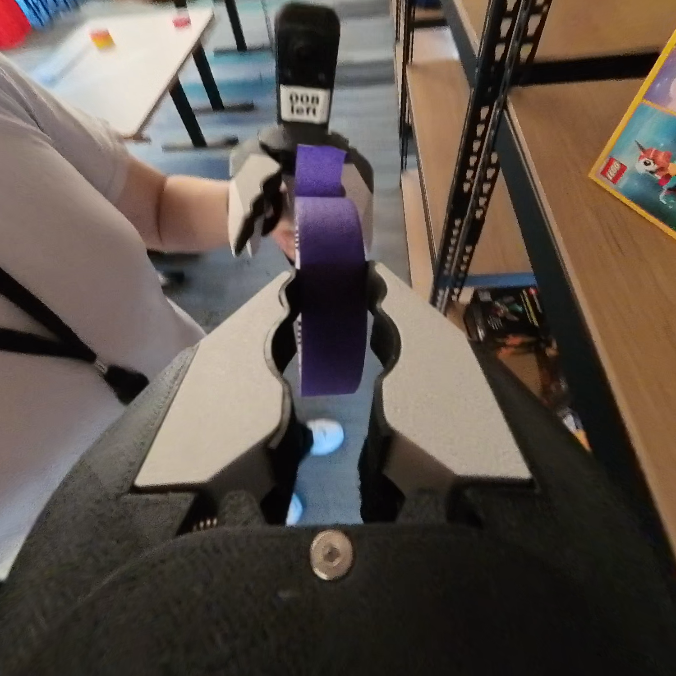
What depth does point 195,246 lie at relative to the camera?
475 millimetres

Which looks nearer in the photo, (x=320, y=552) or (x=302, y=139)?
(x=320, y=552)

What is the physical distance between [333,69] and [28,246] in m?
0.271

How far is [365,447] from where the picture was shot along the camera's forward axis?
4.562 feet

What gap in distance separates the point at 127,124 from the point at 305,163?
159.4 cm

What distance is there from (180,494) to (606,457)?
32.2cm

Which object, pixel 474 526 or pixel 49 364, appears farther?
pixel 49 364

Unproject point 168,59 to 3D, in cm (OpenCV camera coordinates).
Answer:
(-79.6, -132.0, 158.3)

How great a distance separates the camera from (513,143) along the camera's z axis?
43.3cm

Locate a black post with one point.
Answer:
(495, 94)

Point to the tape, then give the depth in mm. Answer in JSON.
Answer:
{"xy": [329, 300], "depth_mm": 134}

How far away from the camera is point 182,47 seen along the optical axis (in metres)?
1.637

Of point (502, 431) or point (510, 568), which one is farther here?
point (502, 431)

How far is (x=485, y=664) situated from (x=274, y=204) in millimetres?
286

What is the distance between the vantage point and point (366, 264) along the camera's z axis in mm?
135

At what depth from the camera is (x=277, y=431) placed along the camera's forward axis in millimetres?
74

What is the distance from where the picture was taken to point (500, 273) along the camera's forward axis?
3.123 feet

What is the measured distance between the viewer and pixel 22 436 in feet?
0.915

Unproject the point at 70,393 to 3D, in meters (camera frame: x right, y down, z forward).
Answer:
(-0.223, 0.043, 0.310)
